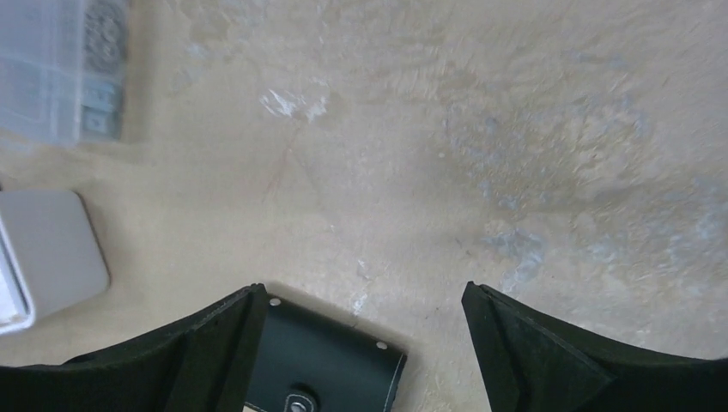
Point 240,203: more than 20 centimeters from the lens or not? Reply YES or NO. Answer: YES
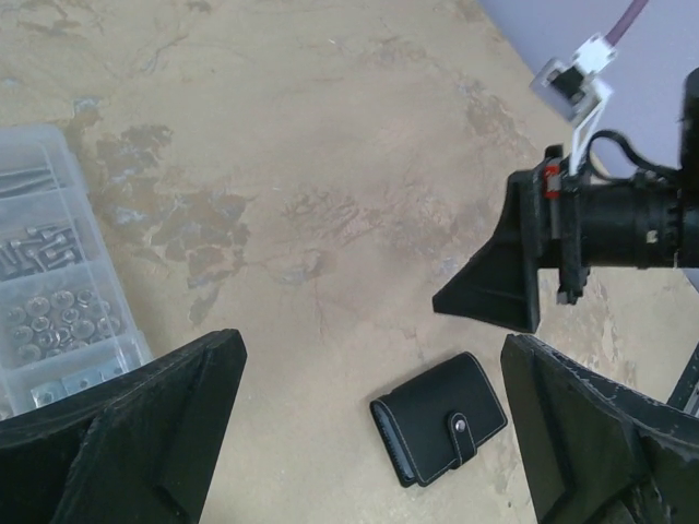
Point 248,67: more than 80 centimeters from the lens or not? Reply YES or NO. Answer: NO
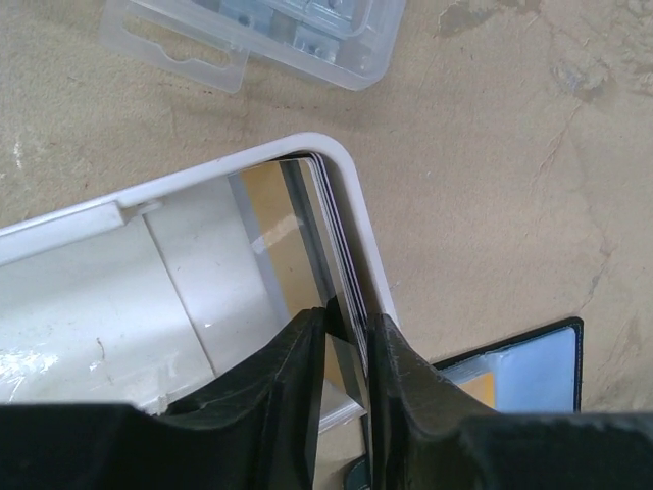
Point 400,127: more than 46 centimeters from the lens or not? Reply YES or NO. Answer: NO
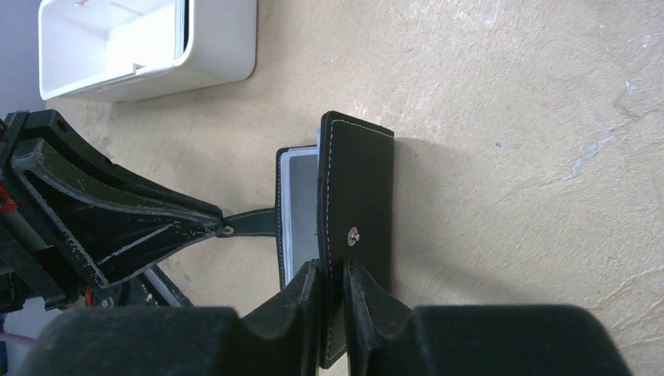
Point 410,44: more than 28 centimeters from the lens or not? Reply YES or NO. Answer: NO
